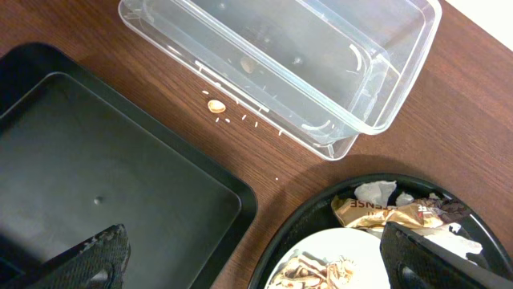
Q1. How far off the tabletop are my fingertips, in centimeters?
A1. The tips are 19.6 cm up.

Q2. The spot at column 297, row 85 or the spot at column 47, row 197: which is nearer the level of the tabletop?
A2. It's the spot at column 47, row 197.

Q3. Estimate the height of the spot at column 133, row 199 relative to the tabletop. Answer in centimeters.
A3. It's 0.0 cm up.

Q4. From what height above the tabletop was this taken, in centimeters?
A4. It's 29.4 cm up.

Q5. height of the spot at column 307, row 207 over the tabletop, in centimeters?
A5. It's 2.1 cm up.

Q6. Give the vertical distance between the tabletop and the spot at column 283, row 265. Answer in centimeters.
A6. Its height is 1.6 cm.

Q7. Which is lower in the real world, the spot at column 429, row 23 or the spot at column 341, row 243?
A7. The spot at column 341, row 243 is lower.

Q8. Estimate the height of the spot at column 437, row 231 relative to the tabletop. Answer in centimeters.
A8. It's 5.5 cm up.

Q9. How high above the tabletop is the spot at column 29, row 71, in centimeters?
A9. Its height is 1.8 cm.

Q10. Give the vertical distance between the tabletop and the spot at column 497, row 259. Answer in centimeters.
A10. It's 1.5 cm up.

